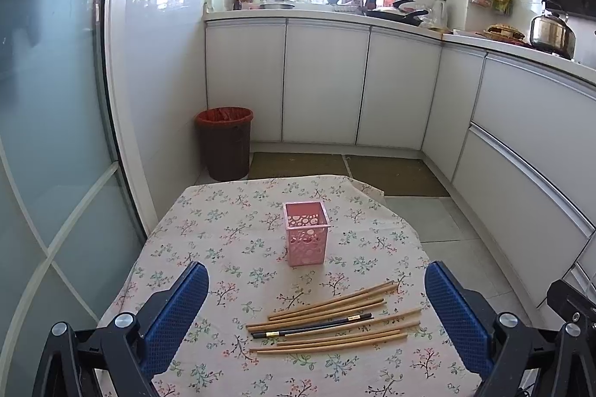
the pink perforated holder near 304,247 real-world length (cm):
12.0
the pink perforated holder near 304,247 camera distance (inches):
18.8
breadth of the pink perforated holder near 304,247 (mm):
72
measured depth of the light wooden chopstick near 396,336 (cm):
37.7
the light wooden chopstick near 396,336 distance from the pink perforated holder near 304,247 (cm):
22.7
